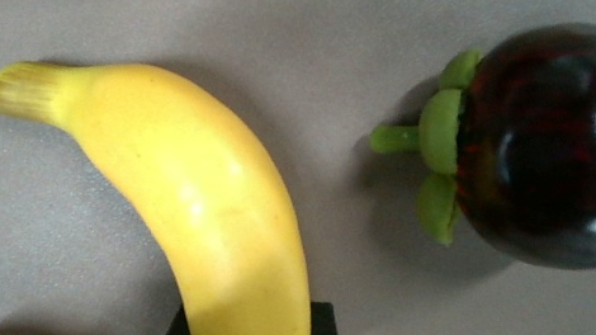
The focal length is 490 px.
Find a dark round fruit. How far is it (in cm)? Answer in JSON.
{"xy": [568, 144], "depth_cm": 10.7}
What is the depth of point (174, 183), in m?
0.122
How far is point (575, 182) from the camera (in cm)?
10.7
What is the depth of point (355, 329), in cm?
16.5
